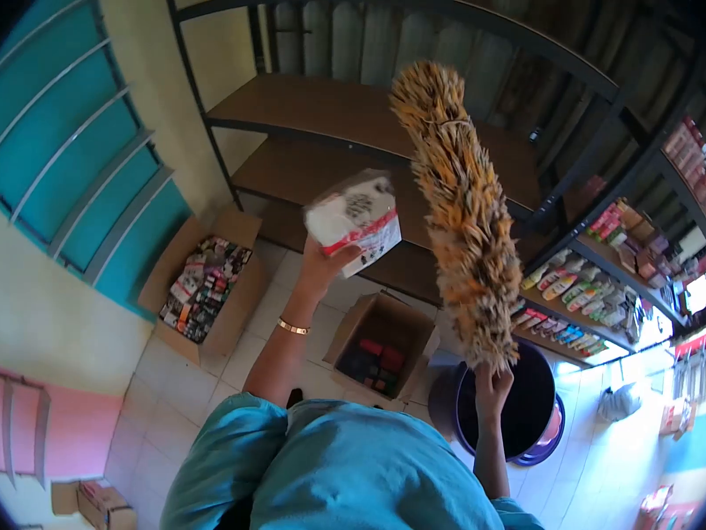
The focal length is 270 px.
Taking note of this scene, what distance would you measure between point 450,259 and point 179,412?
1.417m

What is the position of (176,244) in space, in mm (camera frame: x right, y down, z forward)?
(-919, -116, 1203)

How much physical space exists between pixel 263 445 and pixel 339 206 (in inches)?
11.48

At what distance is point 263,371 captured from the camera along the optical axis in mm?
347

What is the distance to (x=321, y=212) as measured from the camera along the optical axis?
0.321 meters

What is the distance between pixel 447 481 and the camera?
0.617ft

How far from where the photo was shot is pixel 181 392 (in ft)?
3.518

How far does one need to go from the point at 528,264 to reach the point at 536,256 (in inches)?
2.27

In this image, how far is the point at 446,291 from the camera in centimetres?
33.5

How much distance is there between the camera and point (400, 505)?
15.7 cm

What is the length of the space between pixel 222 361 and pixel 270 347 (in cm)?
104.8

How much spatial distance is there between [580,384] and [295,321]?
6.333 ft

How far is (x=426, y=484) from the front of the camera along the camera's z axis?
18.3 centimetres

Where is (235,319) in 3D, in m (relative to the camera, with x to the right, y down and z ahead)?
(-0.558, 0.255, 1.187)

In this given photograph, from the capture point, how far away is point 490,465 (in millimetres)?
294

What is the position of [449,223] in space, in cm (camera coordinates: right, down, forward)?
(11.3, -4.9, 30.2)

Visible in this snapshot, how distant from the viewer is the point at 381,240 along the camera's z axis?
38.9 cm
